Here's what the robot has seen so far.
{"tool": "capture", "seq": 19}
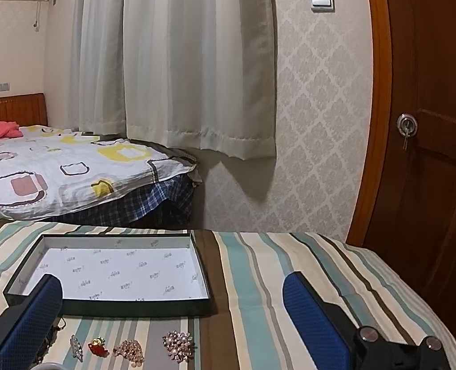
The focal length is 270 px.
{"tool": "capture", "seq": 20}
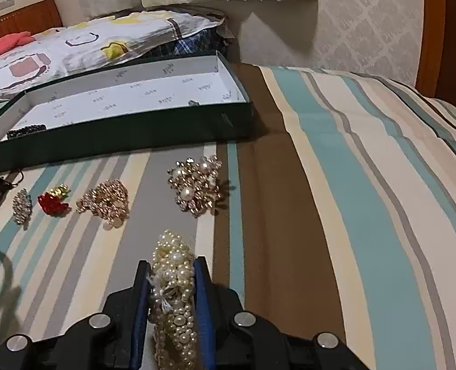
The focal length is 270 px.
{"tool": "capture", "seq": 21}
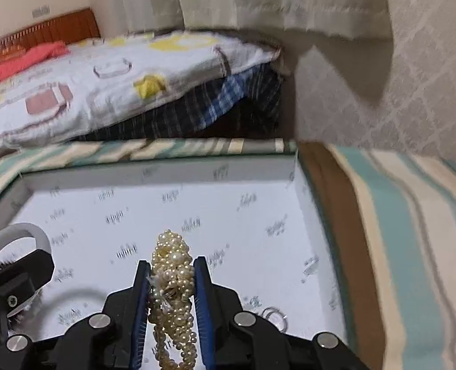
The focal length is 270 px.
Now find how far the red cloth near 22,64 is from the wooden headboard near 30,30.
0.6 m
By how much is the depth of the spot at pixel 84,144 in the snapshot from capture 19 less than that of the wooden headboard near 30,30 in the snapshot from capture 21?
0.3 m
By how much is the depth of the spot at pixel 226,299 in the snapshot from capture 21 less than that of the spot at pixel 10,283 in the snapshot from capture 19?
0.2 m
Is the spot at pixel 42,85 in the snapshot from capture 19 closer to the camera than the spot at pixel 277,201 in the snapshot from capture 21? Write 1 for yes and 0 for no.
0
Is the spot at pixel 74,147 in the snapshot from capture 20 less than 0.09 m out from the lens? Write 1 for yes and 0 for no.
0
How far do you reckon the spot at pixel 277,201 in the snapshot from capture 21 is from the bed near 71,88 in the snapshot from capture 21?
0.6 m
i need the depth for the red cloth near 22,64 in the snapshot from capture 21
1.4 m
